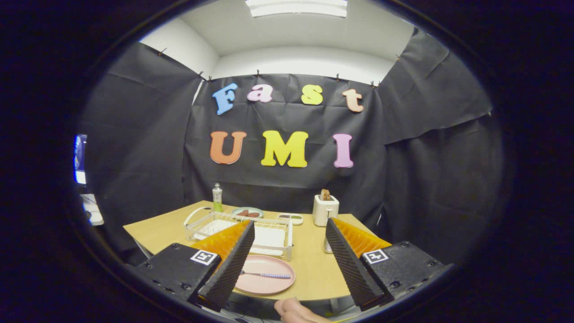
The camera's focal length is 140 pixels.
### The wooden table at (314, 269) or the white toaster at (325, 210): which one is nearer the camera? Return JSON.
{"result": "wooden table"}

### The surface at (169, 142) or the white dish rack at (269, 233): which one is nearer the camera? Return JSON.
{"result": "white dish rack at (269, 233)"}

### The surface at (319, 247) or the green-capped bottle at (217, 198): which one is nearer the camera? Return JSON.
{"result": "surface at (319, 247)"}

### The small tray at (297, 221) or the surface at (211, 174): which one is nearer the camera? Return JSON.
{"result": "small tray at (297, 221)"}

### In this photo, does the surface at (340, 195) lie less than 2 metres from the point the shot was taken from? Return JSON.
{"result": true}

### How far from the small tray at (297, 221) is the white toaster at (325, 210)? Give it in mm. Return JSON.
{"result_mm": 181}

